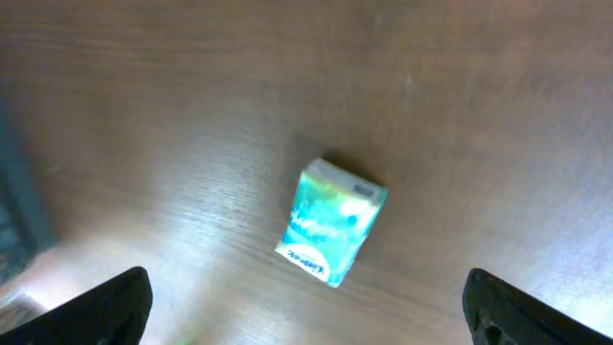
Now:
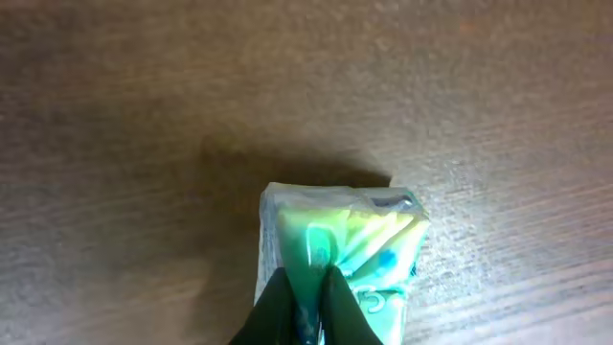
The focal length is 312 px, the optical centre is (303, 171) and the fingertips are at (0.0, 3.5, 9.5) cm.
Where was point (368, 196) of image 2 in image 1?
[356, 184]
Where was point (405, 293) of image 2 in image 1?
[359, 242]
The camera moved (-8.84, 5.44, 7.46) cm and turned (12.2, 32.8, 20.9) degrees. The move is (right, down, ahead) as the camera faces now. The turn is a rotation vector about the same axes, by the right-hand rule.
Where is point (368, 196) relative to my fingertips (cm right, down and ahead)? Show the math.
Match in image 1: (356, 184)
Lens distortion: small
Without the rotation = (356, 184) rotated by (-12.2, -32.8, -20.9) degrees = (187, 269)
Disparity in x = 187 − 368 = -181 px
Pixels from centre = 187 − 303 = -116 px
Depth = (focal length × move right − pixels from centre × move ahead) ÷ disparity = (312 × (-8.84) − (-116) × 7.46) ÷ (-181) = (-2758.08 − (-865.36)) ÷ (-181) = -1892.72 ÷ (-181) = 10.5 cm
Right of the camera = (x − centre x) × depth ÷ focal length = (368 − 303) × 10.5 ÷ 312 = 2.2 cm
Down from the camera = (y − centre y) × depth ÷ focal length = (196 − 171) × 10.5 ÷ 312 = 0.8 cm
Offset = (right, down, depth) − fingertips = (2.2, 0.8, 10.5) − (0.0, 3.5, 9.5) = (2.2, -2.7, 1.0) cm
Between the fingers? no
